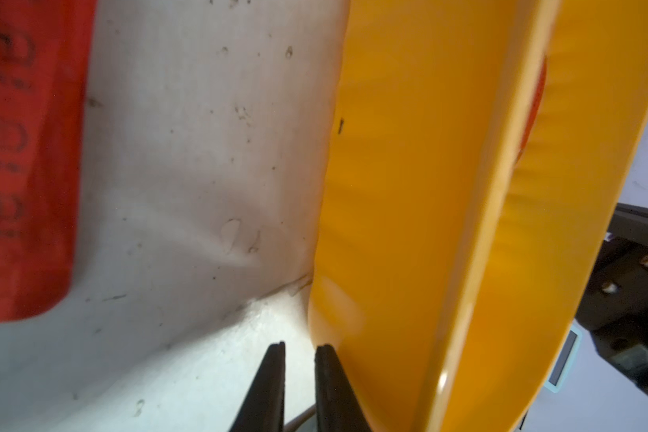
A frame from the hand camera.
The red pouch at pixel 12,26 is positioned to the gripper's left.
